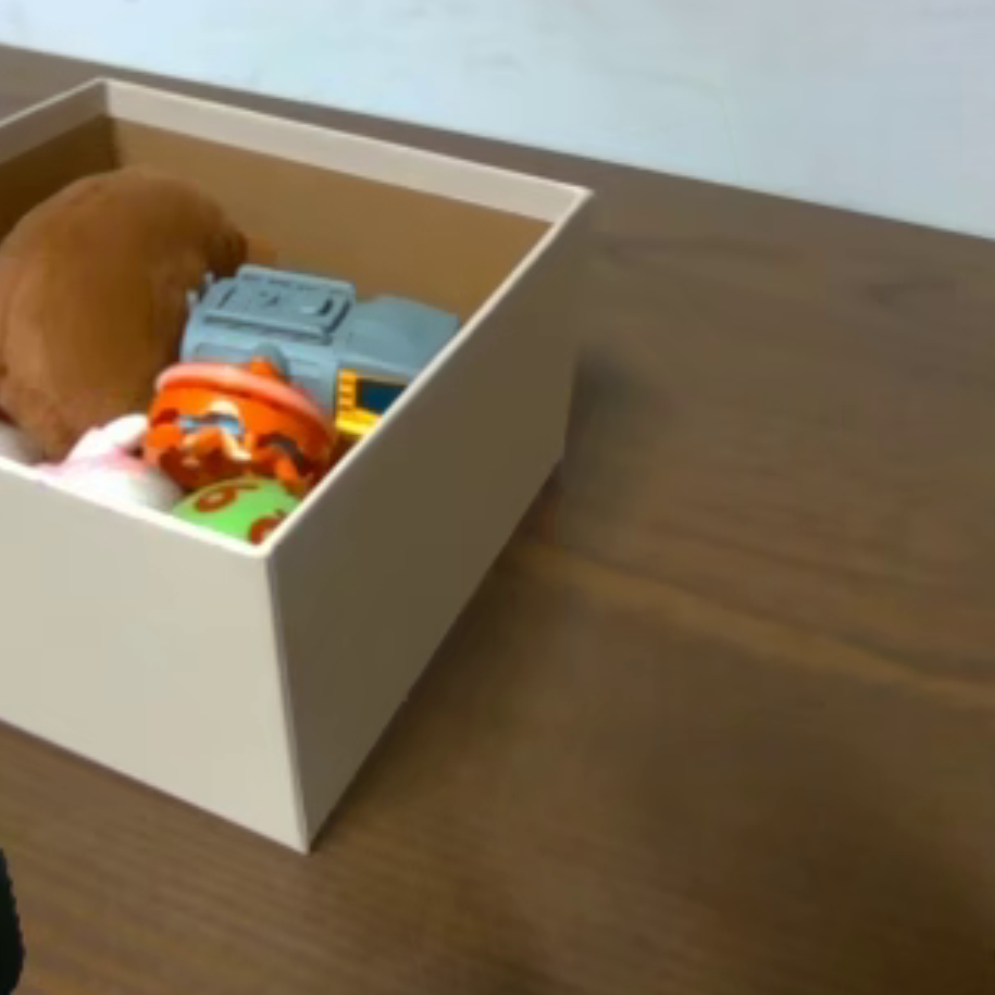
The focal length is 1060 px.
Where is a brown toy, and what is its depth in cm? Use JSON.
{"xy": [66, 324], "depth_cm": 30.2}
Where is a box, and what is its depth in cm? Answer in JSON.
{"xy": [203, 657], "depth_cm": 22.4}
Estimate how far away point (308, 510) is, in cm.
20.5
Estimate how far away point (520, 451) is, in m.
0.33
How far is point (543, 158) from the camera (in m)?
0.59
